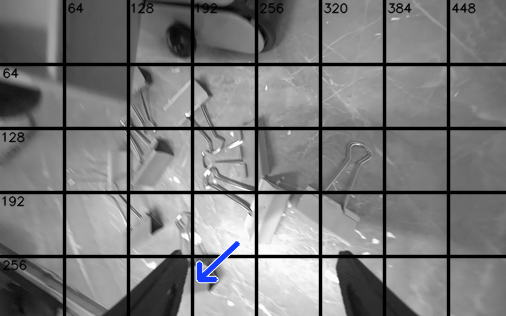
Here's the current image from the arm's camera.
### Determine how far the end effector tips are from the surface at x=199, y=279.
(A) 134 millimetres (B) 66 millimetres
A

